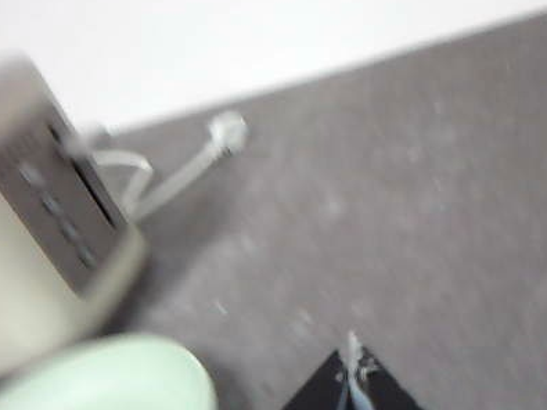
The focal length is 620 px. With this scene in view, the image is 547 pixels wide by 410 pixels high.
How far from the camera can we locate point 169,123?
0.877 m

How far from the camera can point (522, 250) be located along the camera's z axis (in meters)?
0.362

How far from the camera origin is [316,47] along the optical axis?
30.36 inches

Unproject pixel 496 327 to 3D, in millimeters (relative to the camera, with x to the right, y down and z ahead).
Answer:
(118, 65, 317)

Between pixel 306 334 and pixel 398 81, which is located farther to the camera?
pixel 398 81

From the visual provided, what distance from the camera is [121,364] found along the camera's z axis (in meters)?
0.398

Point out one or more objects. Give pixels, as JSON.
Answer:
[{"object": "white cord", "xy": [182, 171]}]

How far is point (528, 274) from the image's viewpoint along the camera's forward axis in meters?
0.341

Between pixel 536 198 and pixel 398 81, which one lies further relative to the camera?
pixel 398 81

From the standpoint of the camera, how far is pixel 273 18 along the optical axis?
76.7 cm

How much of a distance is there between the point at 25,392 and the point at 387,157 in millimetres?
329

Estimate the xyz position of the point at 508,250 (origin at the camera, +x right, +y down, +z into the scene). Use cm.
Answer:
(14.3, 2.7, 36.7)

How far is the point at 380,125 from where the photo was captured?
23.96 inches

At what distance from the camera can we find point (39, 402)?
40.4 centimetres

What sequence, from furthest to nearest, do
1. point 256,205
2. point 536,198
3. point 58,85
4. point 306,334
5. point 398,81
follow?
point 58,85 > point 398,81 > point 256,205 > point 536,198 > point 306,334

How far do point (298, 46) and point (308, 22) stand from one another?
3.2 centimetres

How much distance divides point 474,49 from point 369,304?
42.6 cm

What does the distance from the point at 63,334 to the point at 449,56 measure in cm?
50.4
